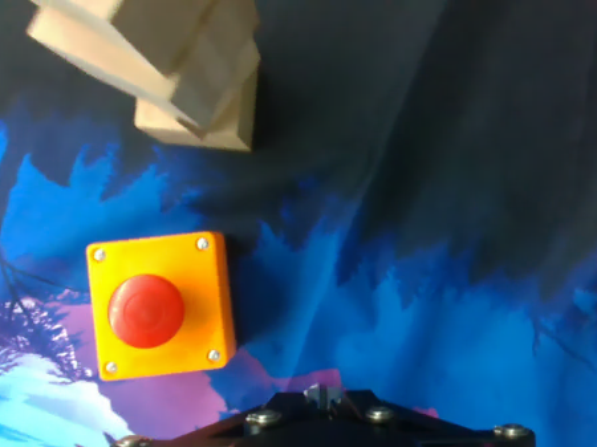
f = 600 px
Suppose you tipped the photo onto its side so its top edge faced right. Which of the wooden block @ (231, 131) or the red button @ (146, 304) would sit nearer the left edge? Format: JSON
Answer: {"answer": "the red button"}
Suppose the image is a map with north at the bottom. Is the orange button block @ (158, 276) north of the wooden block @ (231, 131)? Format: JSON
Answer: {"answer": "yes"}
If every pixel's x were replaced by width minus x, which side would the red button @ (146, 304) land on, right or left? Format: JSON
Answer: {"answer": "right"}
